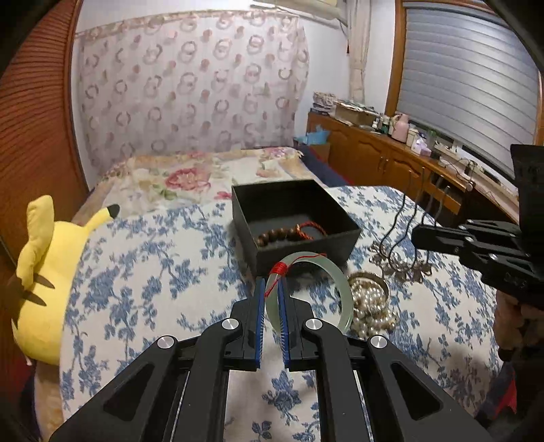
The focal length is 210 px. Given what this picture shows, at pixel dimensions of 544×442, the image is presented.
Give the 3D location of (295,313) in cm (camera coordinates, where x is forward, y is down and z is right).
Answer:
(8.8, 3.6, 1.1)

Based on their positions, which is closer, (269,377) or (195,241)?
(269,377)

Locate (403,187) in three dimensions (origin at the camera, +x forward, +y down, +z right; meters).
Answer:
(1.259, -0.315, 0.942)

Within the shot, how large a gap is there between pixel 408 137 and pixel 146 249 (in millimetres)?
1838

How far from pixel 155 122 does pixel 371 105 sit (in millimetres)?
2147

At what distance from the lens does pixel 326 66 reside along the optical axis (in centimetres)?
175.0

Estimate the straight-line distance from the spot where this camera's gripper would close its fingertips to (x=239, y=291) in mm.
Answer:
102

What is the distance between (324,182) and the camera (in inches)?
44.11

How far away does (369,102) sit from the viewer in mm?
1717

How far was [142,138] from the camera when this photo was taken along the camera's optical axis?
1.574 m

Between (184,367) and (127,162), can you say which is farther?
(127,162)

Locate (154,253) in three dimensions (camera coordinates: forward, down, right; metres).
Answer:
(0.248, 0.029, -0.156)

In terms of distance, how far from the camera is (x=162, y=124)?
1583 millimetres

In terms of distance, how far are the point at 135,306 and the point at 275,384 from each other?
166mm

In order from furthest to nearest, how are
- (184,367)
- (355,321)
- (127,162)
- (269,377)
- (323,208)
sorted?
(127,162) > (323,208) > (355,321) > (269,377) > (184,367)

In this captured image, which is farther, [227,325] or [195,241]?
[195,241]

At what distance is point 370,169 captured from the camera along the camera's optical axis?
4.976 feet

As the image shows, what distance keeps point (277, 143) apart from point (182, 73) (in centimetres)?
127.2

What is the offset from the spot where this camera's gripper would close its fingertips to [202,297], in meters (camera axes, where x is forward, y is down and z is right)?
(0.079, 0.036, -0.074)

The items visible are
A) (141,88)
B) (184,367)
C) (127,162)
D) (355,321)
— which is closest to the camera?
(184,367)

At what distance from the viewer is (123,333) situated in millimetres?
158

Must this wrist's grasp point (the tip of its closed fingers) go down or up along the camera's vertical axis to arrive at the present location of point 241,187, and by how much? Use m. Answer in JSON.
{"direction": "up", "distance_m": 0.096}

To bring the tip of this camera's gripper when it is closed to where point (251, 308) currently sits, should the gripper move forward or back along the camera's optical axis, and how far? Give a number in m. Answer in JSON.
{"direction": "back", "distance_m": 0.037}

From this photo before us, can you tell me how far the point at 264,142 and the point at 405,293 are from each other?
216.7cm

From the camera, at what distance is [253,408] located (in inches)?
5.01

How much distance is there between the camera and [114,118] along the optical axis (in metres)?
1.313

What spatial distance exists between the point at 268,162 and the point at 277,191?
1.022m
